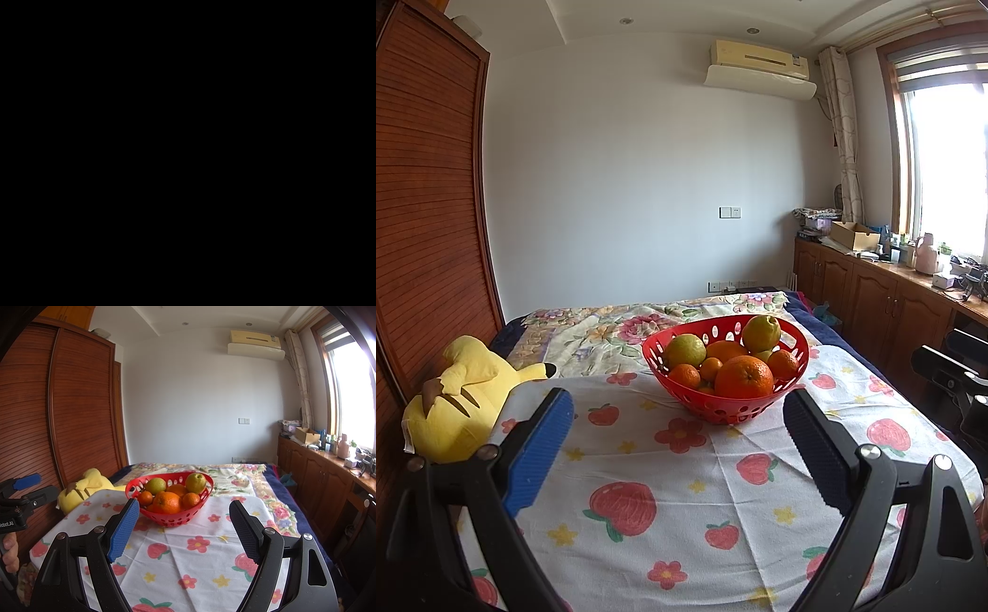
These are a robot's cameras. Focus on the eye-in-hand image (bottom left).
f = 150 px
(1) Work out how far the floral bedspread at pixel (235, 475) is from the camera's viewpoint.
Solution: 1249 mm
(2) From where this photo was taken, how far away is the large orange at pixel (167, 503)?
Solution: 317 mm
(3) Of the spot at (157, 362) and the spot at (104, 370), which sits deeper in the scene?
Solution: the spot at (157, 362)
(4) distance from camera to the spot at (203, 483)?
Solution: 397 mm
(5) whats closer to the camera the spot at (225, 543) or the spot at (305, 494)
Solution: the spot at (225, 543)
